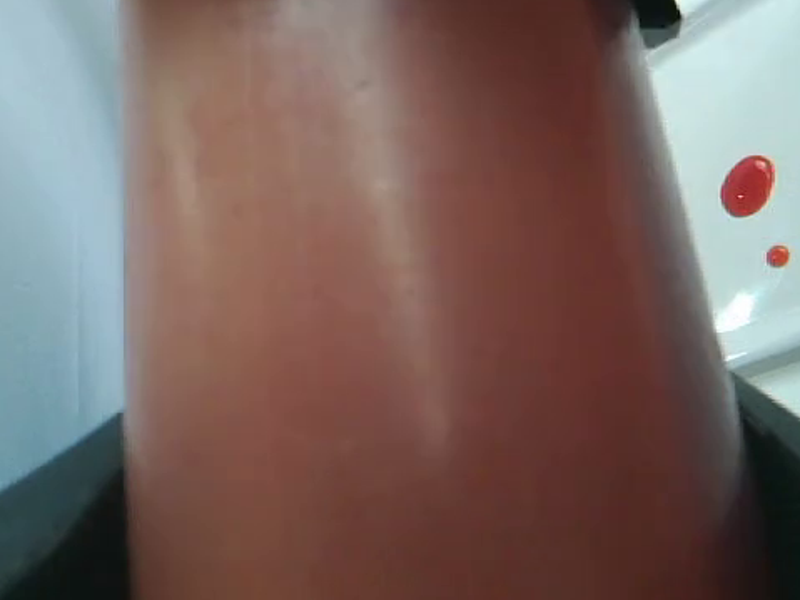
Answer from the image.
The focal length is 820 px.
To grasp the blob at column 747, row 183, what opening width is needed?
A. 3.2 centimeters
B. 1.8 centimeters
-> A.
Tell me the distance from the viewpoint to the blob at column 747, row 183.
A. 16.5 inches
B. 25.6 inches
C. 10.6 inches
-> A.
